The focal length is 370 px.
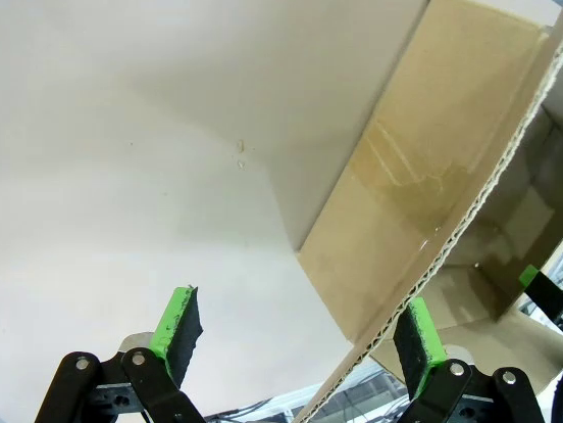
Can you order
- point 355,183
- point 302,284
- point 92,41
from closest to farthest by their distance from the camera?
point 92,41
point 355,183
point 302,284

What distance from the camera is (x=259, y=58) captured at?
21.1 centimetres

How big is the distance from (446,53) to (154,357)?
22.0 centimetres

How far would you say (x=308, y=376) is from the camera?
50.4cm

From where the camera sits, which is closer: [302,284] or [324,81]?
[324,81]

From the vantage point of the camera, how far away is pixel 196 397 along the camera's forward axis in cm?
42.0

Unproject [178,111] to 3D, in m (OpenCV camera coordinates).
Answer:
(-0.062, -0.060, 0.212)

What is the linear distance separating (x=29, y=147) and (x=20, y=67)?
0.049 metres

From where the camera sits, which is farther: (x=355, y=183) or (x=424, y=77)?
(x=355, y=183)

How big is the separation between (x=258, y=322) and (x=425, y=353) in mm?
280

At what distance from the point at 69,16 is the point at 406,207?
0.215 meters

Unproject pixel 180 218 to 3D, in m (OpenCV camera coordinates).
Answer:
(-0.072, 0.005, 0.257)

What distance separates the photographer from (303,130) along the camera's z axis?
0.255m

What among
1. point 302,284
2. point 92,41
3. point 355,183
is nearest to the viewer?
point 92,41

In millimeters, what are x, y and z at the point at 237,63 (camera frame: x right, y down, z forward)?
(-26, -88, 208)

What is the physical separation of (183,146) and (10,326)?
0.723 ft

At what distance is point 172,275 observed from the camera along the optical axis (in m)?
0.286

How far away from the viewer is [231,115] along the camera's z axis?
227 mm

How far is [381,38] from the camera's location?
0.233m

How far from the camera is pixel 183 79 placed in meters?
0.201

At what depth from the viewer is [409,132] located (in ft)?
0.718

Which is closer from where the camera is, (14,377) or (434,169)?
(434,169)

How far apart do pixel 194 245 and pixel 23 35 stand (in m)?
0.191
